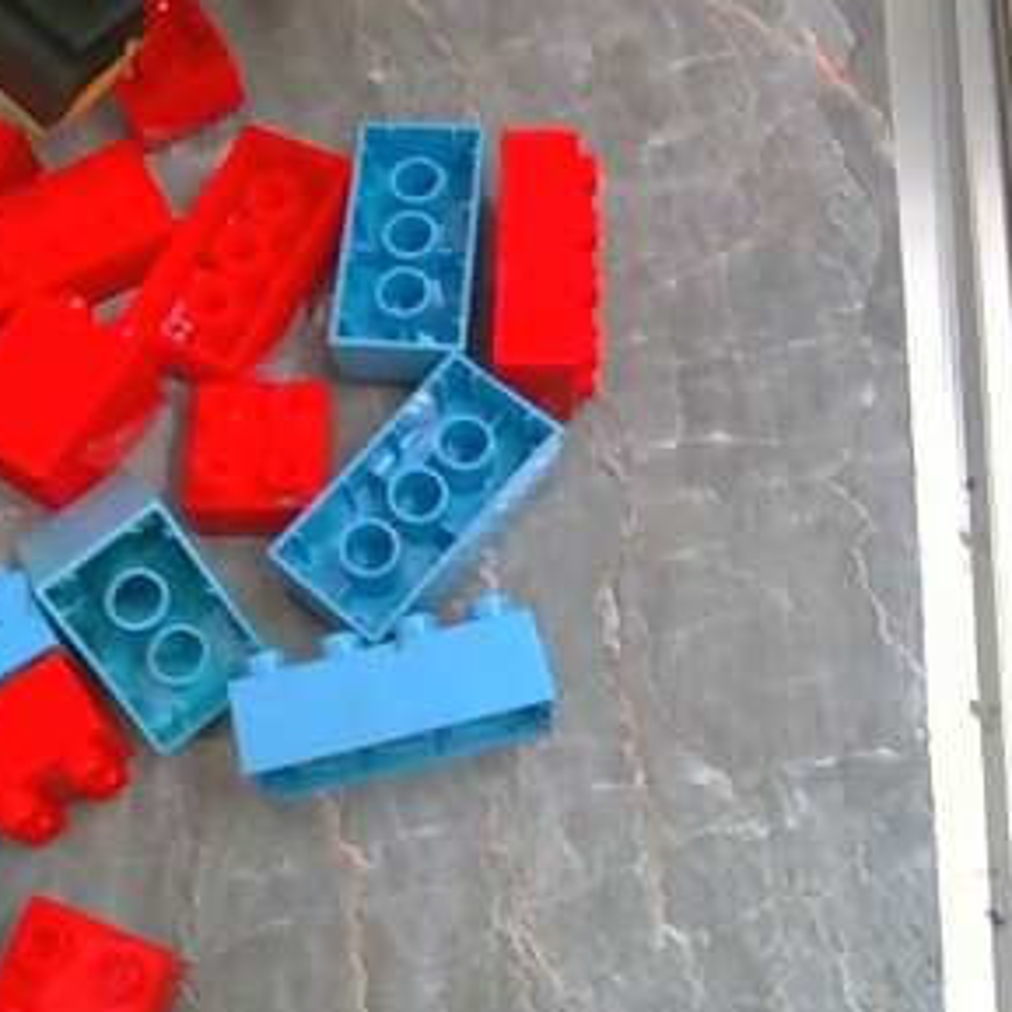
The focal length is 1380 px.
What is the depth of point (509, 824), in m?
0.289
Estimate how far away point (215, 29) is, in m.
0.381
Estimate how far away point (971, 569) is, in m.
0.304
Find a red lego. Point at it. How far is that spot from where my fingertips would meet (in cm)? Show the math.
Where the fingertips would meet: pixel (368, 821), depth ≈ 9.4 cm
Red lego: pixel (264, 439), depth ≈ 31.8 cm
Forward = object depth - fingertip depth = 31.8 - 9.4 = 22.4 cm
Right of the fingertips ≈ -2.1 cm
Down from the fingertips ≈ -0.5 cm
Straight-line distance = √(forward² + right² + down²) = √(22.4² + (-2.1)² + (-0.5)²) = 22.5 cm
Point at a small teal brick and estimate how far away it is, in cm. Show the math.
Position in the image: (442, 481)
Edge pixels: (365, 450), (477, 555)
Apparent size = √((477 - 365)² + (555 - 450)²) = 154 px
Physical size ≈ 3.4 cm
Depth = focal length · physical size / apparent size = 1380 · 3.4 / 154 = 30.5 cm
